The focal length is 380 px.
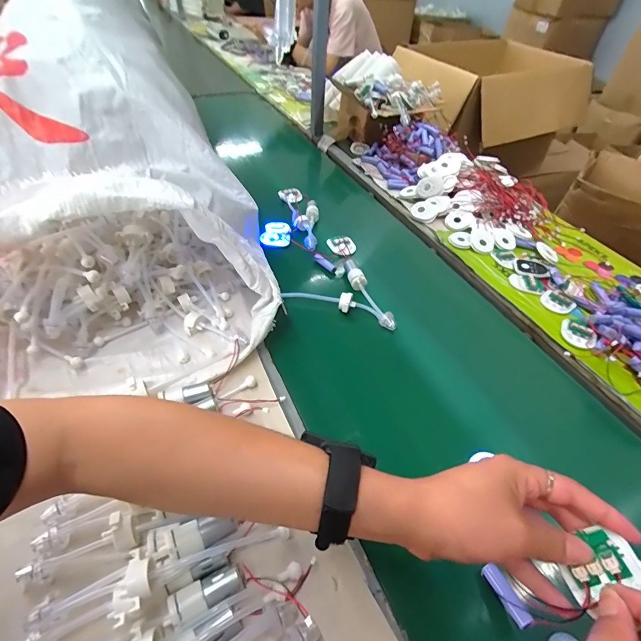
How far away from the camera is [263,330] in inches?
20.09

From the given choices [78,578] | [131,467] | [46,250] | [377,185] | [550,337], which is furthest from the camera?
[377,185]

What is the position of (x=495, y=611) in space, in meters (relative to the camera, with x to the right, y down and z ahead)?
(0.155, 0.257, 0.332)

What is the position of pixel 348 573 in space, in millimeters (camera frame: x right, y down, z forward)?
(26, 227, 338)

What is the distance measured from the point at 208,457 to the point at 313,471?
0.241ft

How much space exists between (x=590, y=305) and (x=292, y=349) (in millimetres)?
497

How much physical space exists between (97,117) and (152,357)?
42.0 centimetres

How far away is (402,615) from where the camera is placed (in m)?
0.340

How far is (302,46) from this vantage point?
6.147 feet

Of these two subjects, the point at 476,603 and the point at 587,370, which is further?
the point at 587,370

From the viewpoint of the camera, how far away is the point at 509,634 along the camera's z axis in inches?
12.61

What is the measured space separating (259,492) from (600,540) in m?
0.237

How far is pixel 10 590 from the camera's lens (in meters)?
0.322

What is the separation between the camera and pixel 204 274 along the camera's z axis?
0.598m

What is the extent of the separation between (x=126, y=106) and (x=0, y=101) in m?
0.182

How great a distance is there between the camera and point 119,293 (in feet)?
1.714

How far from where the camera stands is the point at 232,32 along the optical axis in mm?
2311

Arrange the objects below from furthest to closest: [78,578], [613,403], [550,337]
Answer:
[550,337] → [613,403] → [78,578]

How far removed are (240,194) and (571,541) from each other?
2.110ft

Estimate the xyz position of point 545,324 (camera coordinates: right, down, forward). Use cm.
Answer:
(36.4, 0.6, 60.8)

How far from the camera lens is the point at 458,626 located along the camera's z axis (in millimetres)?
331

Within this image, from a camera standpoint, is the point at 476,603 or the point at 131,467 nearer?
the point at 131,467

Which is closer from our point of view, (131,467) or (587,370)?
(131,467)
